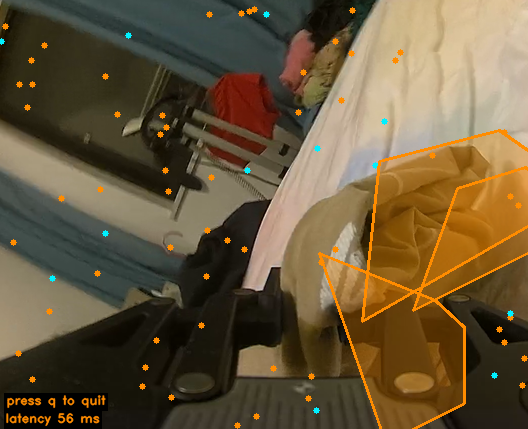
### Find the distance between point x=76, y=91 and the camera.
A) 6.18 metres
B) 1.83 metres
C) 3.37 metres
B)

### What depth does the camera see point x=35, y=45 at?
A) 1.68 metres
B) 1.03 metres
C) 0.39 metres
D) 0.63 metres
A)

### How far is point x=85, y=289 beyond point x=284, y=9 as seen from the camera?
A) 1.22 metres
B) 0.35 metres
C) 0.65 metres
C)

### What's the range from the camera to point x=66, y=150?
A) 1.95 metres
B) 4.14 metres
A)

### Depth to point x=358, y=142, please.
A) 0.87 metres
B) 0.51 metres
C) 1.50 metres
B)

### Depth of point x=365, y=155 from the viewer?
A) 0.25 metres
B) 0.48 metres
B)

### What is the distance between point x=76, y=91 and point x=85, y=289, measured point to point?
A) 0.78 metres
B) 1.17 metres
B)

